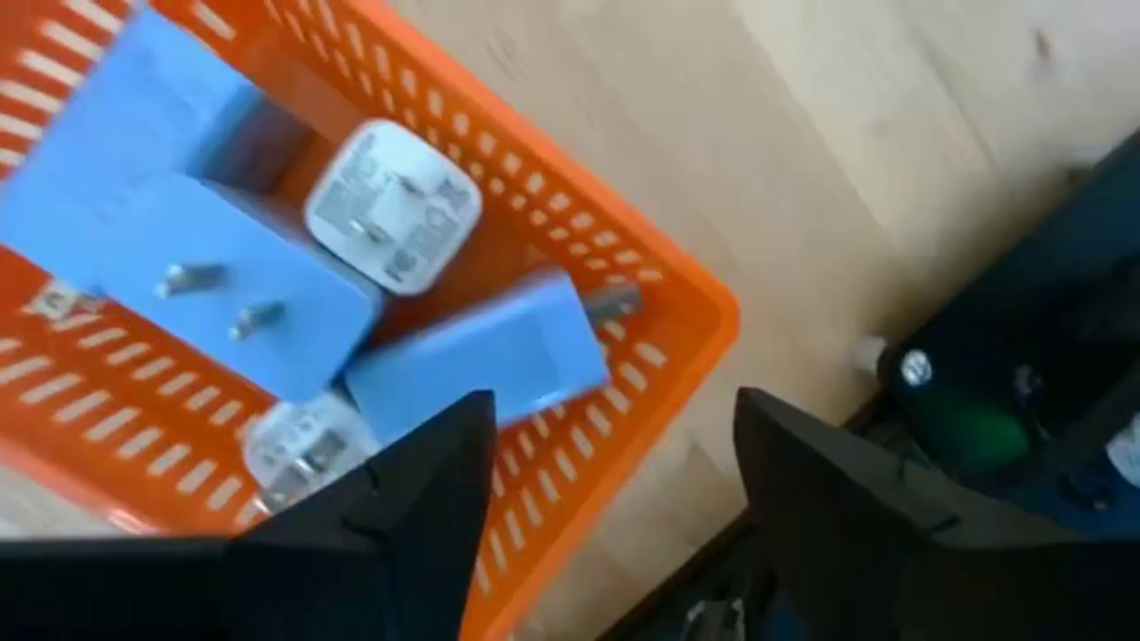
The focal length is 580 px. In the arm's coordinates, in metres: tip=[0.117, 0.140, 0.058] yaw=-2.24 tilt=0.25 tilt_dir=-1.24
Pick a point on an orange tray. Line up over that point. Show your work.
Orange tray: pixel (677, 292)
Where the gripper would land: (599, 382)
Offset right in the picture ≈ 0.018 m
Offset up in the picture ≈ 0.019 m
Picture right, in the arm's axes = (cos(yaw), sin(yaw)) = (cos(-2.24), sin(-2.24)) = (-0.620, -0.784)
Picture up, in the arm's axes = (-sin(yaw), cos(yaw)) = (0.784, -0.620)
Move = offset right × picture right + offset up × picture up = 0.018 × (-0.620, -0.784) + 0.019 × (0.784, -0.620) = (0.004, -0.026) m
Goal = tip + move = (0.117, 0.140) + (0.004, -0.026) = (0.121, 0.114) m
Distance to move = √(0.004² + (-0.026)²) = 0.026 m
Lined up to begin with (within 0.02 m)? 0.026 ≥ 0.02, so no
